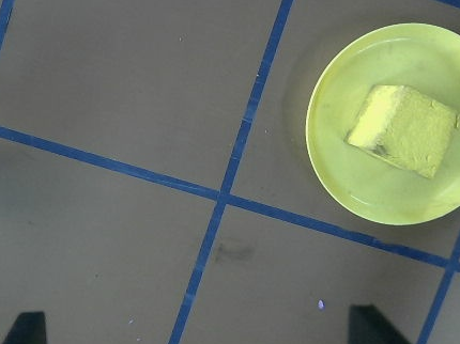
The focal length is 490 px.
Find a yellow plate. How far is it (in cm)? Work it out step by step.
Position in the image: (422, 56)
Edge pixels: (401, 25), (401, 224)
Size in pixels = 224 − 25 = 199 px
Real size ≈ 18.5 cm
Depth = focal length × real size ÷ size in pixels = 490 × 18.5 ÷ 199 = 45.6 cm
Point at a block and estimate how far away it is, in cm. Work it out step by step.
Position in the image: (404, 127)
Edge pixels: (361, 106), (447, 149)
Size in pixels = √((447 − 361)² + (149 − 106)²) = 96 px
Real size ≈ 8.1 cm
Depth = focal length × real size ÷ size in pixels = 490 × 8.1 ÷ 96 = 41.3 cm
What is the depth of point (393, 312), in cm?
49.2
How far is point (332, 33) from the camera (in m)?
0.459
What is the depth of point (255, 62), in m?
0.461
